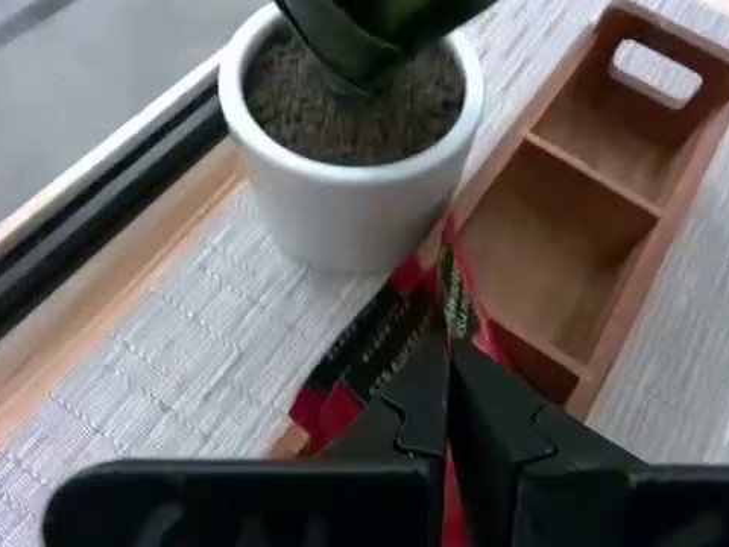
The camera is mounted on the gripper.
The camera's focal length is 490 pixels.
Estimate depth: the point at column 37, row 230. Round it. 0.22 m
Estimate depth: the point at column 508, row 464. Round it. 0.06 m
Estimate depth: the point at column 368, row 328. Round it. 0.16 m
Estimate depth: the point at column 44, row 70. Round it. 1.37 m
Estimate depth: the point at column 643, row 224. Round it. 0.19 m
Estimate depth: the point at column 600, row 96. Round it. 0.24 m
